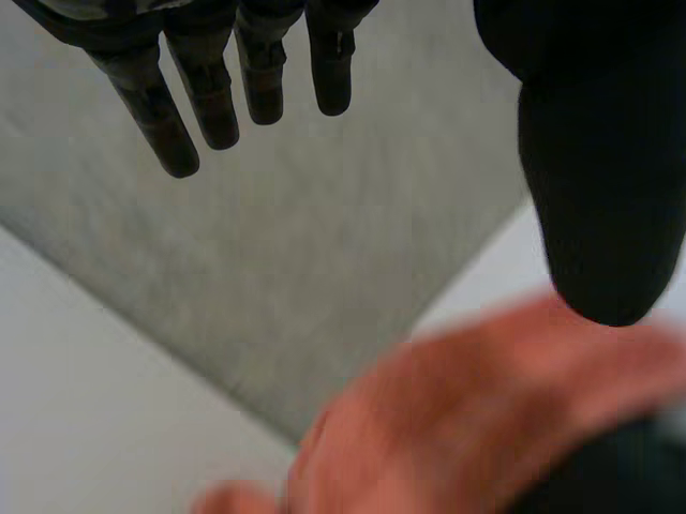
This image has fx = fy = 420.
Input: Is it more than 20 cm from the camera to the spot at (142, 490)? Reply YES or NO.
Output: YES
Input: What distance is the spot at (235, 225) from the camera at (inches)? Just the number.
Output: 22
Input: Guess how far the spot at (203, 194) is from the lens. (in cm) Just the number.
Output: 56
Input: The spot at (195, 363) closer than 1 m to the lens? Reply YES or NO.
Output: YES
